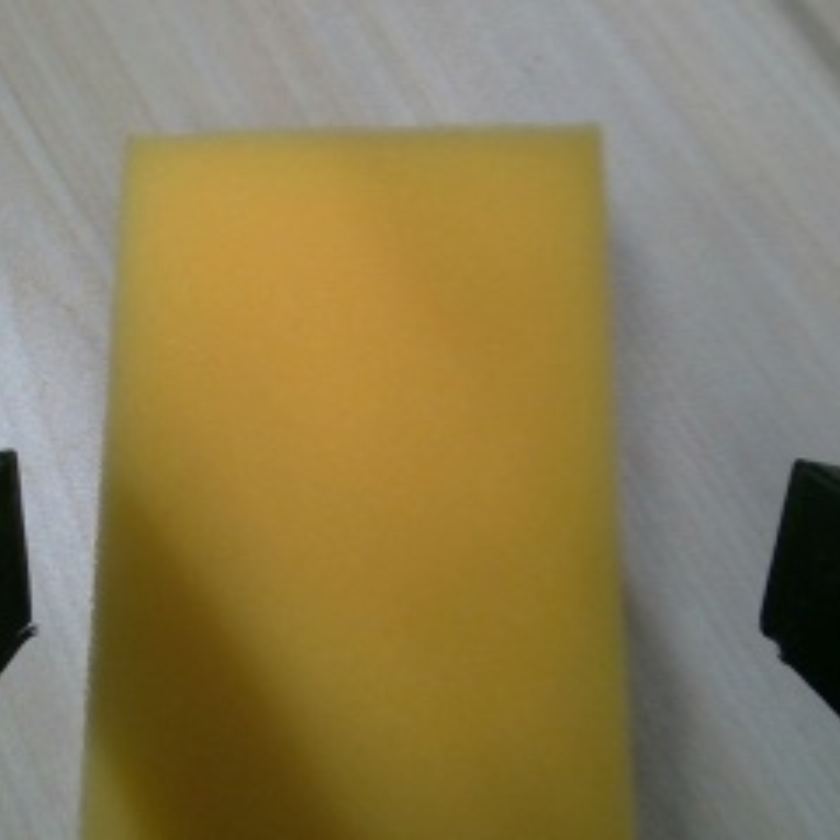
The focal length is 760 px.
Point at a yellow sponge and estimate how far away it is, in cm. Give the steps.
Location: (362, 684)
Edges: (106, 484), (614, 484)
Apparent span = 614 - 106 = 508 px
True span ≈ 6.8 cm
Distance = focal length · true span / apparent span = 760 · 6.8 / 508 = 10.2 cm
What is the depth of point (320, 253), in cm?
10.8
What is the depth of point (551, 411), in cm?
10.1
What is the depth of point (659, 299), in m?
0.134
